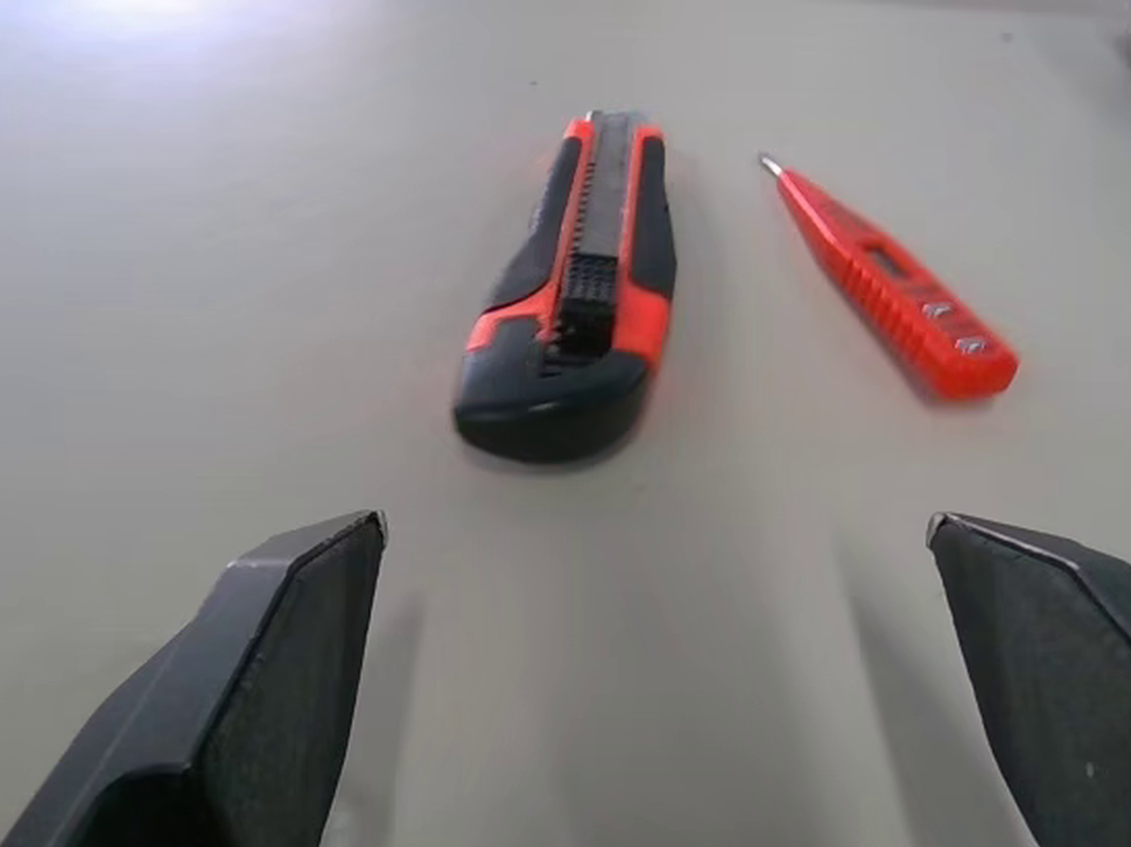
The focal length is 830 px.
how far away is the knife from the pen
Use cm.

7.0

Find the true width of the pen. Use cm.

1.7

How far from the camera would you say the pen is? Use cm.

18.0

